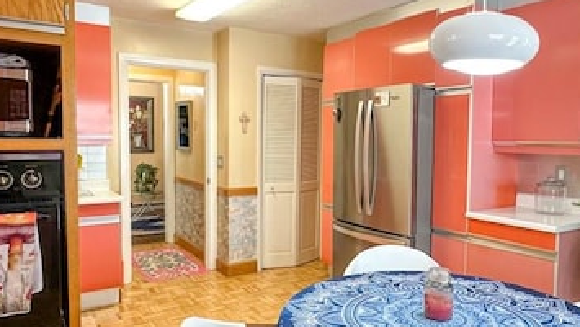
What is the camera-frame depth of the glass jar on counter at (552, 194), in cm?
310.5
